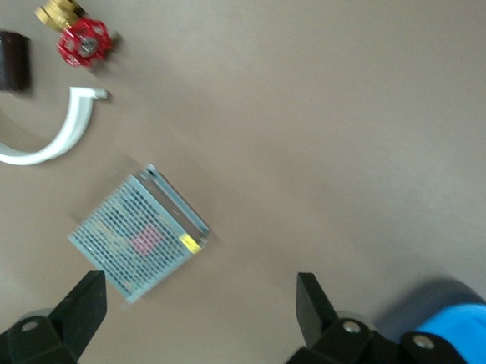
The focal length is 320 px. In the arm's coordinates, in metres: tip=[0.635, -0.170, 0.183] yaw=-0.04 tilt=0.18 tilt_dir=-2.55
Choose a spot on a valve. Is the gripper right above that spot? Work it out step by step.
Valve: pixel (83, 42)
Spot straight below the gripper: (236, 191)
Offset right in the image: about -0.137 m
Offset up in the image: about 0.151 m
Image right, in the arm's axes = (cos(yaw), sin(yaw)) = (cos(-0.04), sin(-0.04)) = (0.999, -0.040)
Image up, in the arm's axes = (-sin(yaw), cos(yaw)) = (0.040, 0.999)
Move = offset right * image right + offset up * image up = -0.137 * (0.999, -0.040) + 0.151 * (0.040, 0.999) = (-0.131, 0.156) m
Goal = tip + move = (0.635, -0.170) + (-0.131, 0.156) = (0.504, -0.014) m
Length of the move = sqrt((-0.131)^2 + 0.156^2) = 0.204 m
Lined up (within 0.02 m)? 0.204 >= 0.02, so no
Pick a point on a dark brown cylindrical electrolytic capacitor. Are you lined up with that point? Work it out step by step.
Dark brown cylindrical electrolytic capacitor: pixel (7, 46)
Spot straight below the gripper: (236, 191)
Offset right in the image: about -0.232 m
Offset up in the image: about 0.155 m
Image right, in the arm's axes = (cos(yaw), sin(yaw)) = (cos(-0.04), sin(-0.04)) = (0.999, -0.040)
Image up, in the arm's axes = (-sin(yaw), cos(yaw)) = (0.040, 0.999)
Move = offset right * image right + offset up * image up = -0.232 * (0.999, -0.040) + 0.155 * (0.040, 0.999) = (-0.226, 0.164) m
Goal = tip + move = (0.635, -0.170) + (-0.226, 0.164) = (0.409, -0.006) m
Length of the move = sqrt((-0.226)^2 + 0.164^2) = 0.279 m
Lined up (within 0.02 m)? 0.279 >= 0.02, so no
